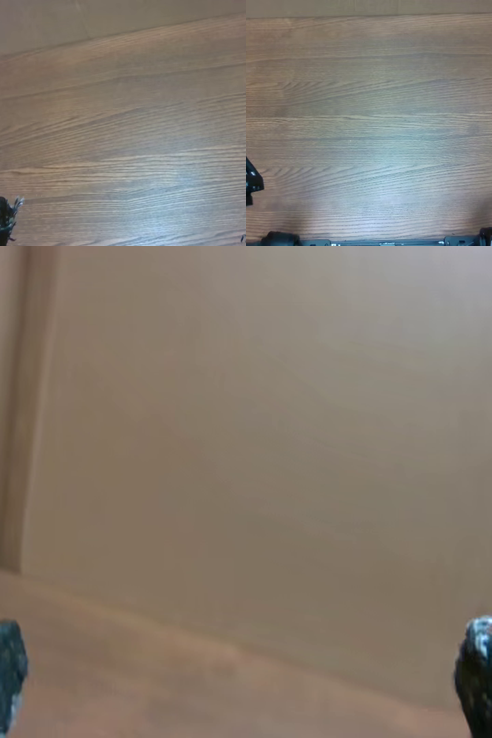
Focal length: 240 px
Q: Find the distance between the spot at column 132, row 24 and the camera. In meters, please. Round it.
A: 0.68 metres
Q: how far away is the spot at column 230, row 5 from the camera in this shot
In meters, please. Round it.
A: 0.63 metres
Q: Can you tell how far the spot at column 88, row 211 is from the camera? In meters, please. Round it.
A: 0.50 metres
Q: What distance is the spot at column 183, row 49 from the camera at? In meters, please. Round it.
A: 0.63 metres
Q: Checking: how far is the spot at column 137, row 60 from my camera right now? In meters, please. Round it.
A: 0.65 metres
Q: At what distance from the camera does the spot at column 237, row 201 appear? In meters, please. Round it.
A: 0.45 metres
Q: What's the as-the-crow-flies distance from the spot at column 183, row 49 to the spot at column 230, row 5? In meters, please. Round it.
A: 0.17 metres
